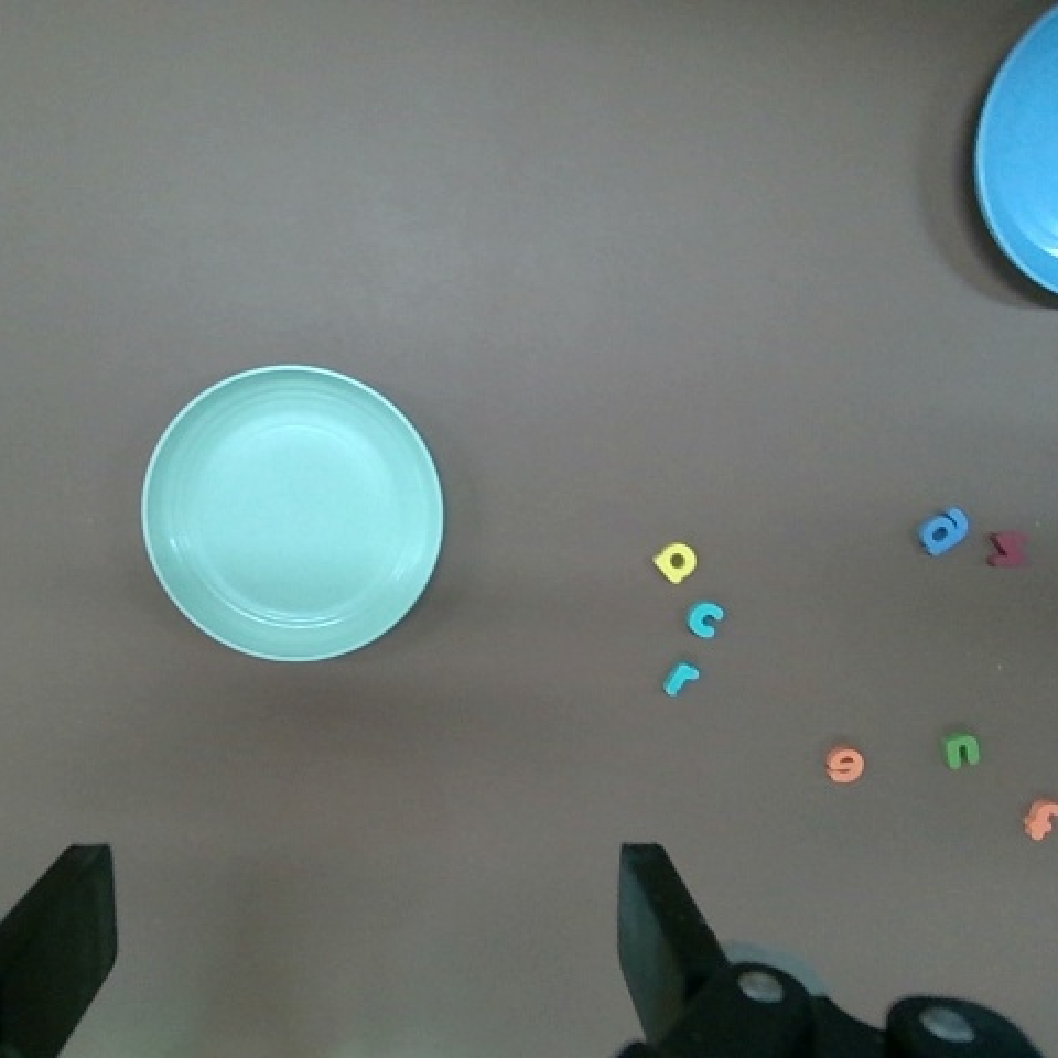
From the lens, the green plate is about 58.4 centimetres away.
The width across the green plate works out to 19.9 centimetres.
